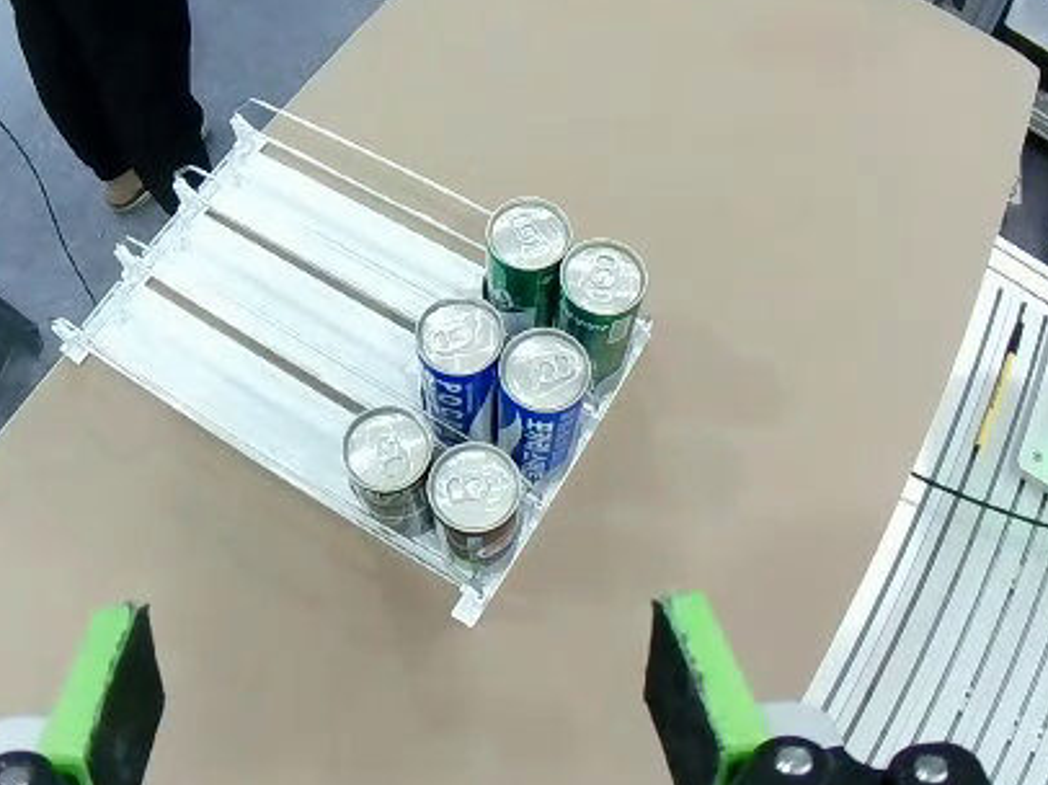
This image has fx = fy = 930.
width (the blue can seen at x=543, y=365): 4.4 centimetres.
